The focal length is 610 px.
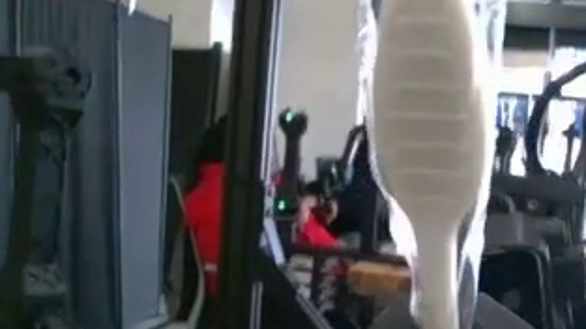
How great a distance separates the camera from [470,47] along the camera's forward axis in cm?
7.9

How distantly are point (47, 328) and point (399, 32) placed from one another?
0.70m

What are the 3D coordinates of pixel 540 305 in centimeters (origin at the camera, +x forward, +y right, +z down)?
(22.3, 9.6, 5.5)

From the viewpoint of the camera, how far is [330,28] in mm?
3622

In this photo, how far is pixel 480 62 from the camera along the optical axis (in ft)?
0.26

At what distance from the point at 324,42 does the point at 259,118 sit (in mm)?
3135

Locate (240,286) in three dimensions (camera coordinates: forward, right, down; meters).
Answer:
(0.589, -0.048, 0.117)

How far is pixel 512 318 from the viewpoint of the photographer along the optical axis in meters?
0.09

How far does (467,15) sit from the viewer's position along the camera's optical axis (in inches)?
3.12

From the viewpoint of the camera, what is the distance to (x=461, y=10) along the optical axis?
0.08 metres

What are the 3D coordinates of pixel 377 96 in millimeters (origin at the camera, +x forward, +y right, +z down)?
(84, 12, -9)

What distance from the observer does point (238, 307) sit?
0.59m

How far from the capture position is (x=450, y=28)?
79 millimetres

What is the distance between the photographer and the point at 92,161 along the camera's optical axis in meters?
3.15
